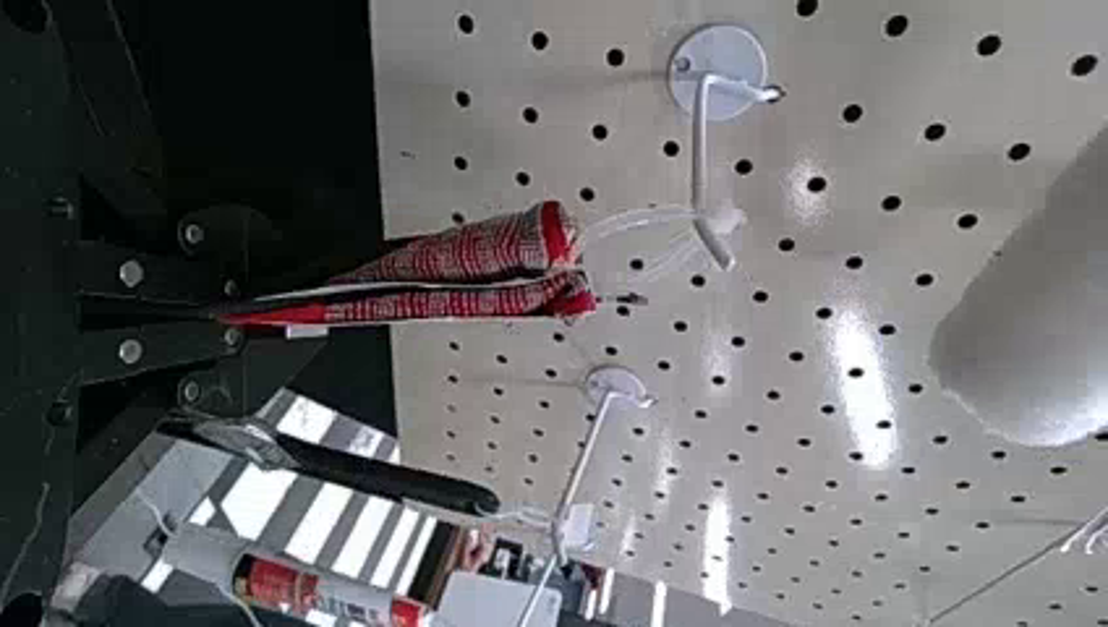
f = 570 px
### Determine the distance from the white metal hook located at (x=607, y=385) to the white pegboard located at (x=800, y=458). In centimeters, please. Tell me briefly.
I get 11.7 cm.

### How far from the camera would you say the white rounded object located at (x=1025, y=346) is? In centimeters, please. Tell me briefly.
Estimated at 13.1 cm.

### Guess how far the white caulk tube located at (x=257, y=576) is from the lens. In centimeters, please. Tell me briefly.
Maybe 37.3 cm.

